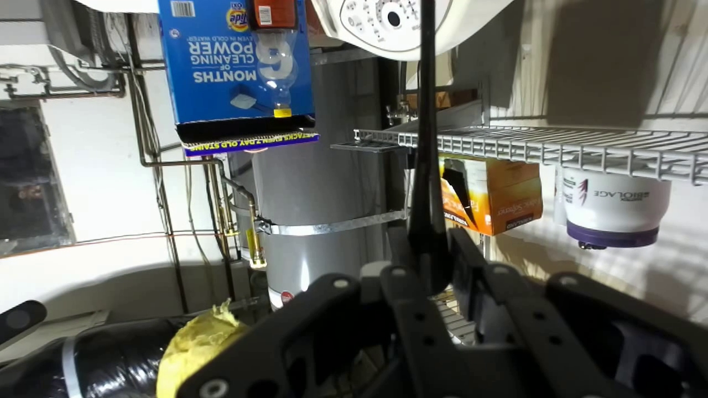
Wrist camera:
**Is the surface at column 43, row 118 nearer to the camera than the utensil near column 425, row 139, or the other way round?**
utensil near column 425, row 139

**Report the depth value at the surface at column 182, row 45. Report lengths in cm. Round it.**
81

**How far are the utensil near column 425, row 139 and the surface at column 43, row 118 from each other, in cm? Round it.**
253

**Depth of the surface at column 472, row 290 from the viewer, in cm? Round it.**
14

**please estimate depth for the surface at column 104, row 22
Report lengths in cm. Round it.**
201

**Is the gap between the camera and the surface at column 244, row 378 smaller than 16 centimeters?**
yes

